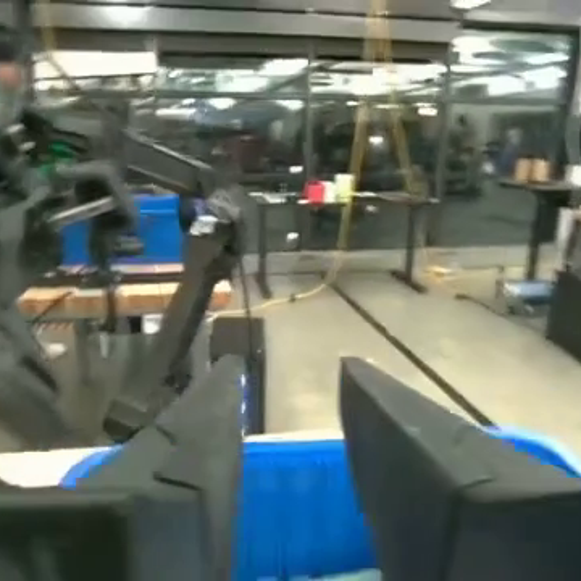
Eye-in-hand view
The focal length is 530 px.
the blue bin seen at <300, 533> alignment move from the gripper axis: right by 3.3 cm, then down by 32.8 cm
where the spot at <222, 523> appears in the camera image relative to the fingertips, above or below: below
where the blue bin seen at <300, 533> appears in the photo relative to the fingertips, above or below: below
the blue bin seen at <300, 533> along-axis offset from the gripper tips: 27.8 cm
